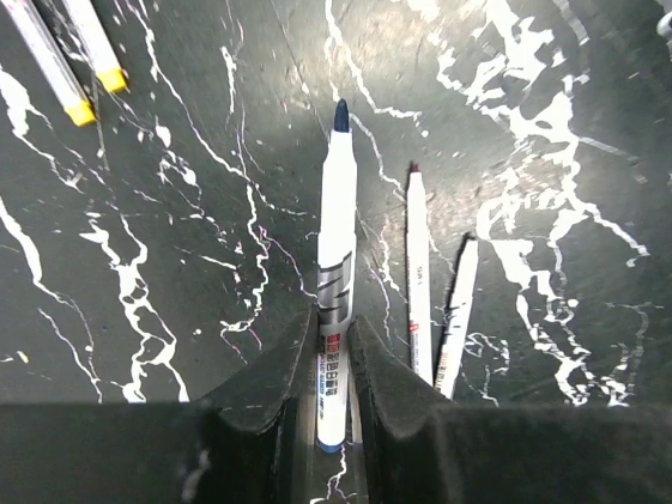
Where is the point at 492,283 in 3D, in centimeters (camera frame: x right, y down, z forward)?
(8.1, 1.6, 24.2)

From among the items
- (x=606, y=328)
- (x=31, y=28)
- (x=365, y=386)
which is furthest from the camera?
(x=606, y=328)

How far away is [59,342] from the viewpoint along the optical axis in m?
0.251

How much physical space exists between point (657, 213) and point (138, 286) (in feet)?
0.868

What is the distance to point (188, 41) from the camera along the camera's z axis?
20.9cm

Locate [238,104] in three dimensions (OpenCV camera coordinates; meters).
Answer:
(-0.044, -0.067, 0.217)

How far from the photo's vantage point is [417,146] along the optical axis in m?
0.222

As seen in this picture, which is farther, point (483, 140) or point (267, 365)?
point (483, 140)

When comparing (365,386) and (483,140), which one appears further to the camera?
(483,140)

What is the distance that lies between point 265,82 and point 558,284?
17.7 centimetres

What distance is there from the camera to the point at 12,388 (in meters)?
0.259

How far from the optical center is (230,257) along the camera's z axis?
23.7 cm

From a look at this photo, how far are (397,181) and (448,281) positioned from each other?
0.193ft

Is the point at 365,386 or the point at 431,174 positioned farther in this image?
the point at 431,174

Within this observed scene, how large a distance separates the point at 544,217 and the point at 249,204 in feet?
0.477

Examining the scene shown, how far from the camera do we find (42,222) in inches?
9.12

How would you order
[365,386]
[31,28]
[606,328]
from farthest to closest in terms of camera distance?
[606,328] → [31,28] → [365,386]

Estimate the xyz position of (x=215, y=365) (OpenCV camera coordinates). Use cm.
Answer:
(-6.6, 6.2, 25.5)

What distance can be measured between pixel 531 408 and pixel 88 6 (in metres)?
0.233

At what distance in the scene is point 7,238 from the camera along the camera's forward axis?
234 millimetres

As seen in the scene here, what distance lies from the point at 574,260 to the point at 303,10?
6.99 inches

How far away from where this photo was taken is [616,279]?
242mm

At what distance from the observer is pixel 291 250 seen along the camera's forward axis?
23.7 centimetres
